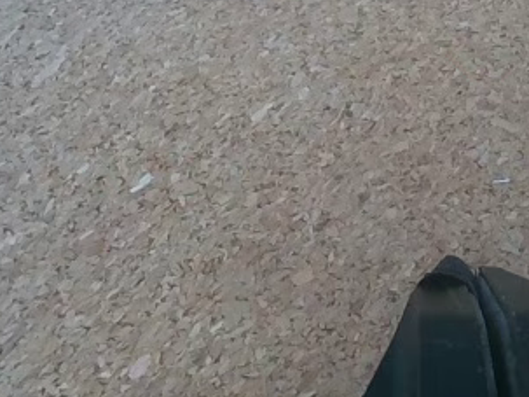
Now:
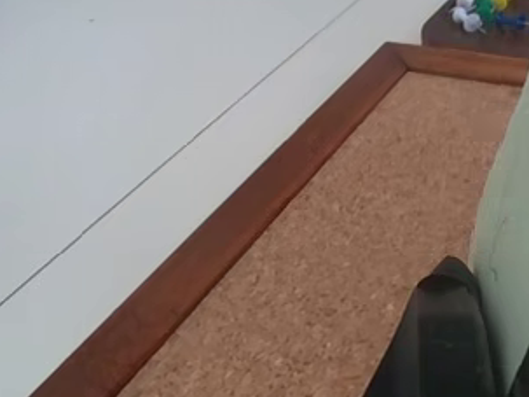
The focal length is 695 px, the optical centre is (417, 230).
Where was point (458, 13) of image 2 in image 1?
out of view
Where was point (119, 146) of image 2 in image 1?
out of view
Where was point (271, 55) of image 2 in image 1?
out of view
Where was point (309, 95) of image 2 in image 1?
out of view
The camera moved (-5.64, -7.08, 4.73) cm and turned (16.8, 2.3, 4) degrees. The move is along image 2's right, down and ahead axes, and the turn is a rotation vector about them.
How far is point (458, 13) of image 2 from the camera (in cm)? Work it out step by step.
In image 1: out of view, so can't triangulate
Estimated depth ≈ 29.8 cm
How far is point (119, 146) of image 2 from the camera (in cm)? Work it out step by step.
In image 1: out of view, so can't triangulate
Estimated depth ≈ 26.6 cm
